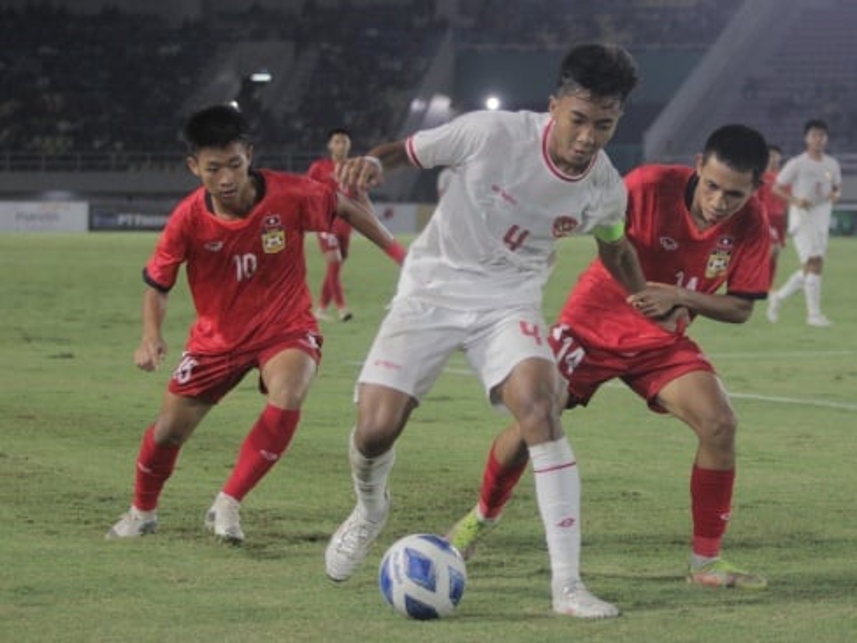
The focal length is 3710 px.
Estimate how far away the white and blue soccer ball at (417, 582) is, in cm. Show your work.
Endpoints: (377, 577), (467, 577)
Physical size ≈ 30.0 cm
Apparent size = 467 − 377 = 90 px
Distance from the camera = focal length × physical size ÷ apparent size = 3710 × 30.0 ÷ 90 = 1236.7 cm
